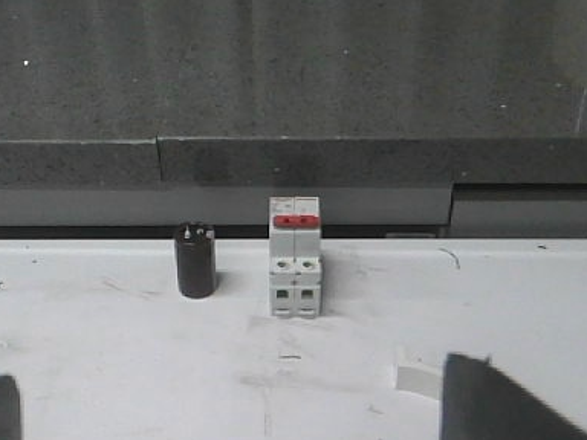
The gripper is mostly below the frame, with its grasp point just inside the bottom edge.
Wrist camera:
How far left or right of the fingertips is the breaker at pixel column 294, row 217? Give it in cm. right by 4.3 cm
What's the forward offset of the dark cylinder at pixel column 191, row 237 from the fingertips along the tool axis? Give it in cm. 40.5 cm
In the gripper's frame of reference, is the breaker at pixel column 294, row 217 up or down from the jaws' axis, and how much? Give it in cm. down by 10.6 cm
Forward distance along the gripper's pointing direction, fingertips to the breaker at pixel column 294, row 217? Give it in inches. 15.3 in
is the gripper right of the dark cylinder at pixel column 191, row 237 yes
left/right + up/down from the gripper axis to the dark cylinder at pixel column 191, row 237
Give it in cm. left by 2.8 cm and down by 12.8 cm
